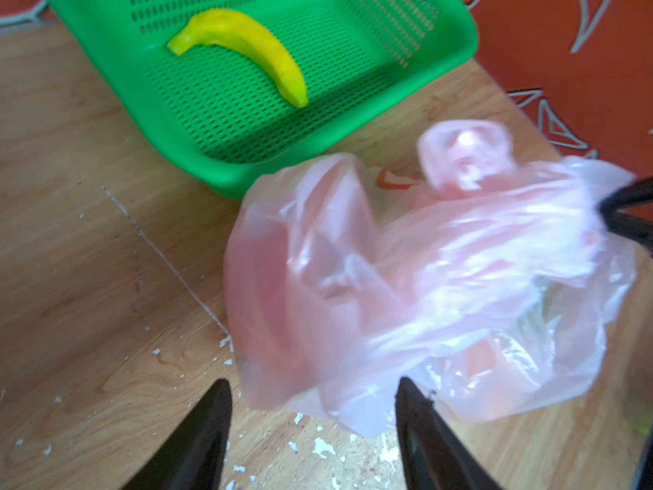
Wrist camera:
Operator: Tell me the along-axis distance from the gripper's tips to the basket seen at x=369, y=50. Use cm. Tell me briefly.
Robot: Approximately 40.4 centimeters.
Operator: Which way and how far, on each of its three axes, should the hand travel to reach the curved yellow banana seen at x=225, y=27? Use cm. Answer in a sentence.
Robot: The curved yellow banana is 9.2 centimeters left, 14.5 centimeters up and 30.4 centimeters forward.
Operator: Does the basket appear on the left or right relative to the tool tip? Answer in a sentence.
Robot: I'd say right.
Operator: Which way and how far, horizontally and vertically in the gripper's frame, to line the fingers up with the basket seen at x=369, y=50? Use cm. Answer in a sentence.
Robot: Aligning the claw with the basket seen at x=369, y=50 in the gripper frame takes 8.7 centimeters right and 13.5 centimeters up.
